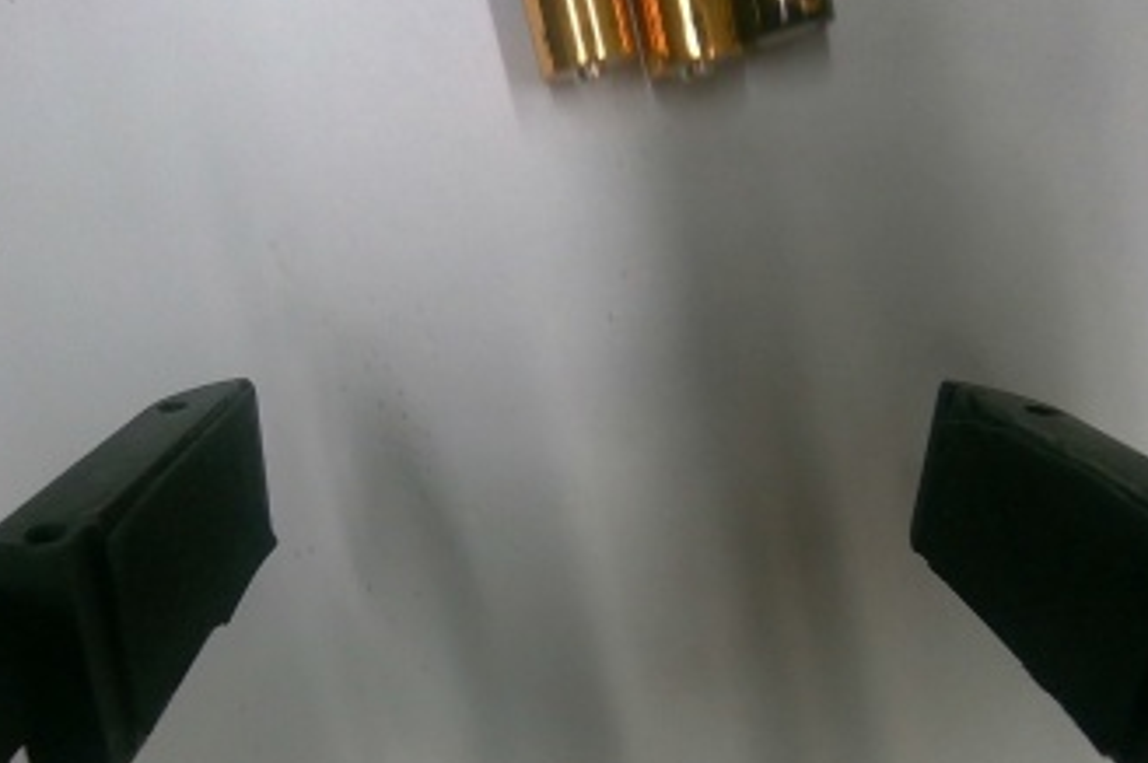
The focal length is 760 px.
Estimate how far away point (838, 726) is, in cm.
14.1
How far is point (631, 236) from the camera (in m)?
0.123
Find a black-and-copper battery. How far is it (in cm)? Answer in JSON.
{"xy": [572, 54], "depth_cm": 10.9}
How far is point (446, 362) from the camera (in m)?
0.124
